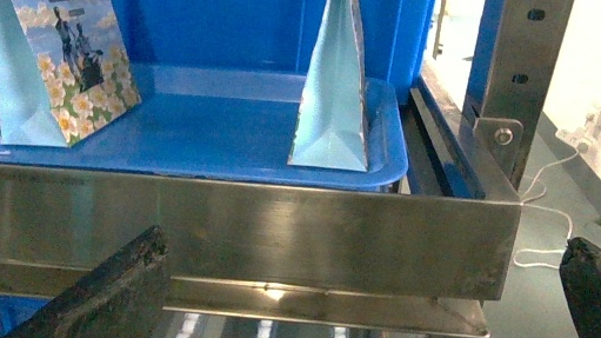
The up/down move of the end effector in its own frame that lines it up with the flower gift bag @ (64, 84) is 8cm down.
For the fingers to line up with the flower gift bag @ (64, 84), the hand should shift 21cm left.
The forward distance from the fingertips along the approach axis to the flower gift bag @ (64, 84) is 26cm.
